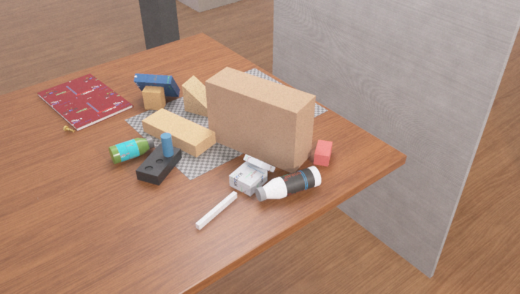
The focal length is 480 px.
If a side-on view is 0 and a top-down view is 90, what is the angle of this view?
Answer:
38 deg
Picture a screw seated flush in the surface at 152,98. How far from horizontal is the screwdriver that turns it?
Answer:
0 deg
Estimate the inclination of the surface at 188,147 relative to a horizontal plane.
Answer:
90 deg
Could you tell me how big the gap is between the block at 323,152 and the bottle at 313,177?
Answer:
5 cm
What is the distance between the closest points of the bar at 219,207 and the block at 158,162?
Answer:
15 cm
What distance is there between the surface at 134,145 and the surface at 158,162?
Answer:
8 cm
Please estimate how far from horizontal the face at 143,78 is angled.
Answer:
37 deg
